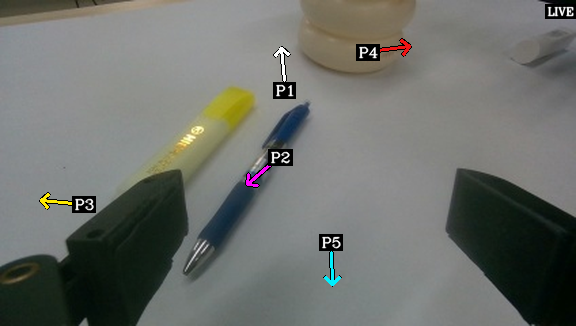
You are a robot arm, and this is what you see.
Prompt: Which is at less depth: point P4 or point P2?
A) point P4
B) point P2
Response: B

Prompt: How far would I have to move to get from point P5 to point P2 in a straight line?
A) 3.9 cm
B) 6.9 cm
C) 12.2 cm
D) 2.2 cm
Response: B

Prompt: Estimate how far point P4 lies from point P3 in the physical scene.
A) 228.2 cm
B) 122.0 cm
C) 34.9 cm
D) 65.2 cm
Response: C

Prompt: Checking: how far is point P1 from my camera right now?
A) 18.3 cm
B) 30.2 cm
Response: B

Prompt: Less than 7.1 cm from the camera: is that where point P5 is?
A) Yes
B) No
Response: B

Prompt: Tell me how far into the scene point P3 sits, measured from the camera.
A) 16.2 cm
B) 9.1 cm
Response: A

